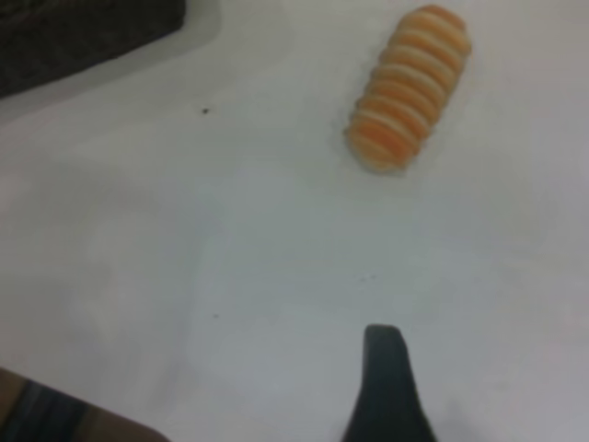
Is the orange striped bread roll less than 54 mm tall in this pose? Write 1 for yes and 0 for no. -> 1
